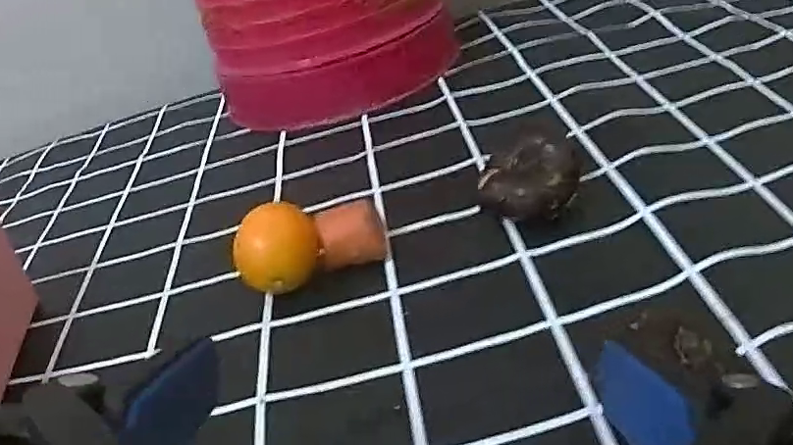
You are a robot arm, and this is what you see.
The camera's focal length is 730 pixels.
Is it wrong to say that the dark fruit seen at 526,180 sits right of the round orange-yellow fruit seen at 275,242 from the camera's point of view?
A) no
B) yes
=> A
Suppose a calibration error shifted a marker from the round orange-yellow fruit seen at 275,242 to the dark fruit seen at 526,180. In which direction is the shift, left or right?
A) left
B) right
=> B
